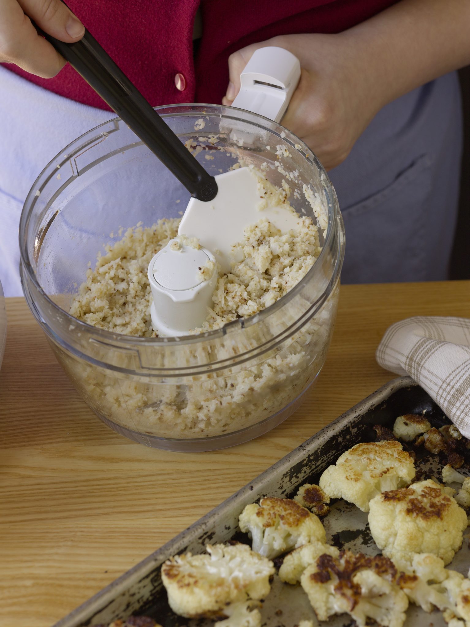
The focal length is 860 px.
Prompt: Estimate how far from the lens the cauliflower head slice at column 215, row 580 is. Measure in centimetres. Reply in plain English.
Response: That's 51.1 centimetres.

